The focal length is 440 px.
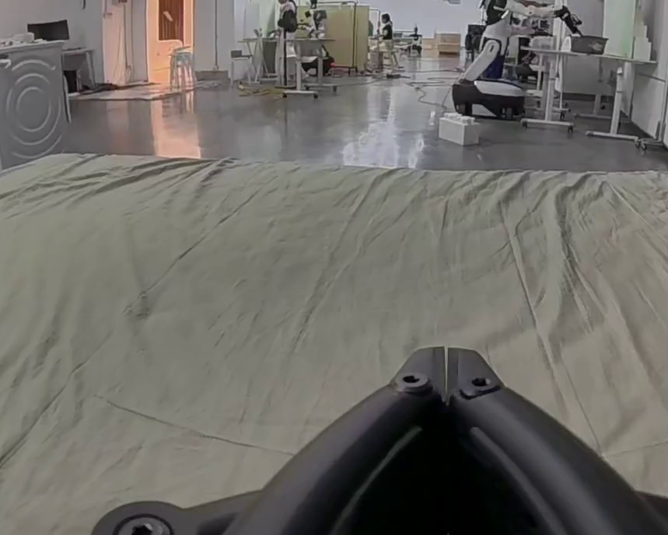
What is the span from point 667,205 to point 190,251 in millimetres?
864

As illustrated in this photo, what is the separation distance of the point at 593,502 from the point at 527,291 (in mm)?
499

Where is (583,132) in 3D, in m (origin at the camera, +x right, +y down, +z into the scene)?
(2.168, -1.131, 3.287)

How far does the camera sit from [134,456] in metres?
0.339

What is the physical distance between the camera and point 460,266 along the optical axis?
58.2 centimetres

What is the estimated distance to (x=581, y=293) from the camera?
0.492 m

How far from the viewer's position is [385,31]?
6.308 m

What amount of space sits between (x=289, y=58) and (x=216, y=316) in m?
6.158

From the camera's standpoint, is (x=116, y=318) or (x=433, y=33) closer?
(x=116, y=318)

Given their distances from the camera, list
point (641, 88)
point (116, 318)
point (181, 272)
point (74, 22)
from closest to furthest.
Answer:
point (116, 318) → point (181, 272) → point (641, 88) → point (74, 22)

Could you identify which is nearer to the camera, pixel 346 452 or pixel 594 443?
pixel 346 452

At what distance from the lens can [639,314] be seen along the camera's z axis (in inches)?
17.03

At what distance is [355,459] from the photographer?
7.6 cm

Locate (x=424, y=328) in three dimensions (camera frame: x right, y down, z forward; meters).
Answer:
(0.096, 0.067, 0.474)

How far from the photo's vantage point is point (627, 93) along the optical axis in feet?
11.090

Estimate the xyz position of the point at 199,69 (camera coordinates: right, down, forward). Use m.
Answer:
(-2.355, -3.061, 6.649)

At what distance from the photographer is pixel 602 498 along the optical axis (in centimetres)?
5.4

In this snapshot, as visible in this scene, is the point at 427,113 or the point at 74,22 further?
the point at 74,22

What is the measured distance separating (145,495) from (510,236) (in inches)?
23.24

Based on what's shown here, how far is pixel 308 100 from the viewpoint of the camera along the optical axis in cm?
510.9

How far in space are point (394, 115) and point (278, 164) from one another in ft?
11.267

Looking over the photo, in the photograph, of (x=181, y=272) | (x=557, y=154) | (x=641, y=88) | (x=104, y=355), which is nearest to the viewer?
(x=104, y=355)

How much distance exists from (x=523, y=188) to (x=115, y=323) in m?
0.763
